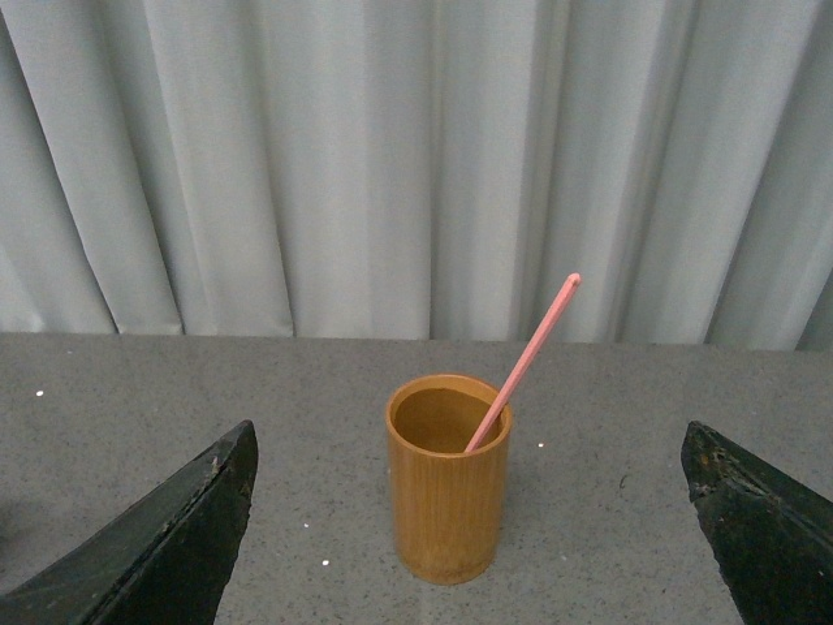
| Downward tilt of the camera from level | 30° |
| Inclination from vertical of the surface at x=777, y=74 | 1° |
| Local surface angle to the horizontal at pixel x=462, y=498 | 89° |
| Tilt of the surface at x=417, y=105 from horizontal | 88° |
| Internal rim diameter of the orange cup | 7.5 cm |
